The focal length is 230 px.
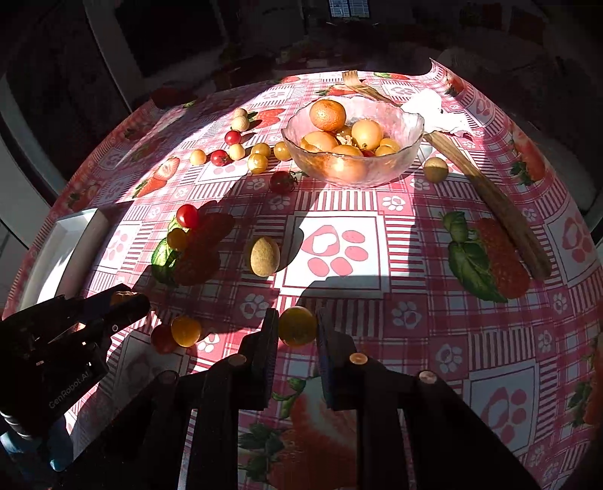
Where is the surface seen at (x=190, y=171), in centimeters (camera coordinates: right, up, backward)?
(-13.7, 11.2, -26.7)

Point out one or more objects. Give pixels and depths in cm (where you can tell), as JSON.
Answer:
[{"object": "yellow tomato", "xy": [297, 326], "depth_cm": 10.5}, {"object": "wooden utensil", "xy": [490, 196], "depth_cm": 15.5}, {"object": "tan oval fruit", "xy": [263, 256], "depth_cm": 14.6}, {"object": "red tomato", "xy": [187, 215], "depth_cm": 19.3}, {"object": "glass bowl", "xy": [410, 124]}]

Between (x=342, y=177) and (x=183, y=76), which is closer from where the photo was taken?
(x=342, y=177)

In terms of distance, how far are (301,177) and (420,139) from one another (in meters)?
0.116

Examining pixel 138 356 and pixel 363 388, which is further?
pixel 138 356

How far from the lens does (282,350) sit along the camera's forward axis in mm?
133

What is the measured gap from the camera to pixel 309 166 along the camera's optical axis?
0.172 meters

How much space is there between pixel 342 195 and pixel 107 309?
0.204 metres

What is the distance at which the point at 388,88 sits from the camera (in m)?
0.335

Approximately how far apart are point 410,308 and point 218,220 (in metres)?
0.173

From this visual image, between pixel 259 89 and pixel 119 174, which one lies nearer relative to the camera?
pixel 119 174

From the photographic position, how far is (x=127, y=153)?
1.346ft

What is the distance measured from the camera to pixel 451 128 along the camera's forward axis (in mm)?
204

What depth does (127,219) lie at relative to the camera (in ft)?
0.793

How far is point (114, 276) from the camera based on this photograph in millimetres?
196

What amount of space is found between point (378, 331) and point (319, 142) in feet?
0.525

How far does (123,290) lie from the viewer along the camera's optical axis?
0.489ft

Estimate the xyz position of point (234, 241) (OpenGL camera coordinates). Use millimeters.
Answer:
(-50, 14, -186)
